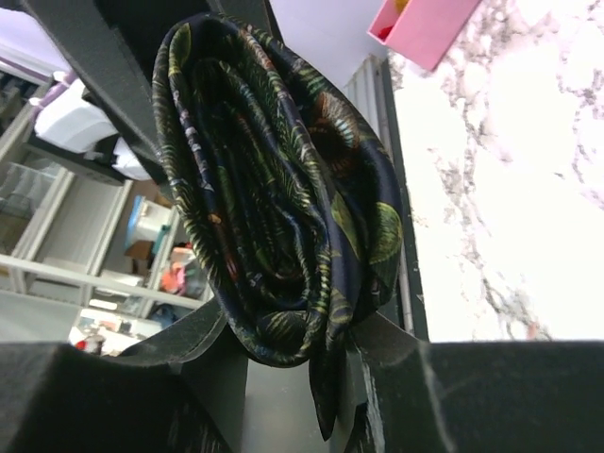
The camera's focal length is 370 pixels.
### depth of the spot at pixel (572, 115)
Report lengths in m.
about 0.27m

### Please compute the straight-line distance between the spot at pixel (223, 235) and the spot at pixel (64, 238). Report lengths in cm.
about 233cm

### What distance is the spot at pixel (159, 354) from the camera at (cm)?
about 7cm

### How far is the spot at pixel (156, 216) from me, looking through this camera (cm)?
about 223cm

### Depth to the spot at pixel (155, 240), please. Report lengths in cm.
about 225cm

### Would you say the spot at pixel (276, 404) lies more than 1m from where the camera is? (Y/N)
N

